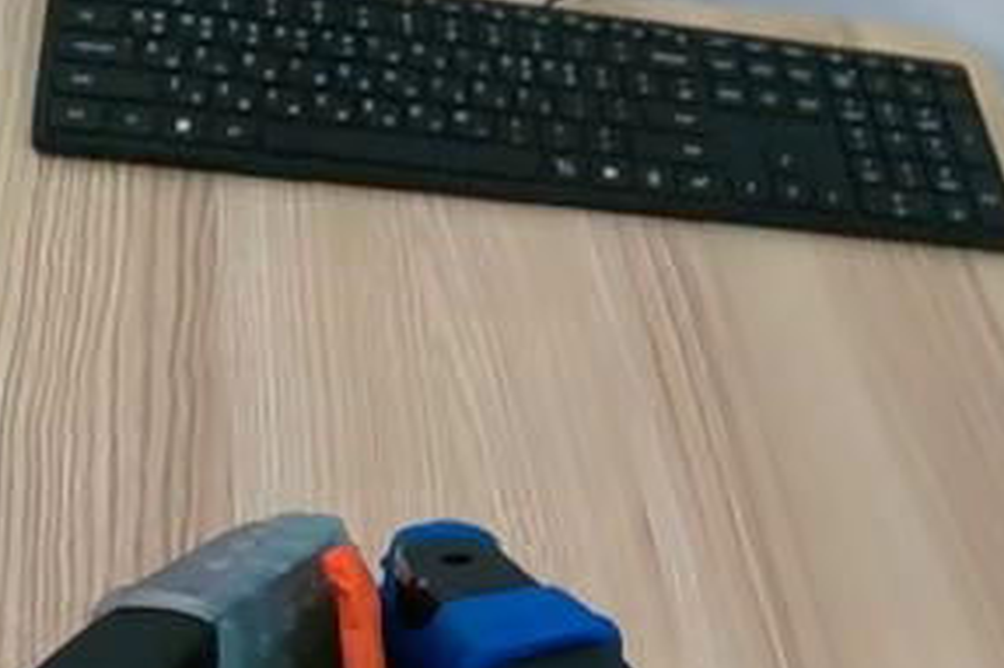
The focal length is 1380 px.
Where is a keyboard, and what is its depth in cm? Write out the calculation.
Pixel: (180, 64)
Endpoints: (41, 46), (994, 156)
Size in pixels = √((994 - 41)² + (156 - 46)²) = 959 px
Real size ≈ 40.9 cm
Depth = focal length · real size / size in pixels = 1380 · 40.9 / 959 = 58.9 cm
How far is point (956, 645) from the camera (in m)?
0.46
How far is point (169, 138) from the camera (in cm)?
51.4
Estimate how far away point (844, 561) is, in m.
0.47
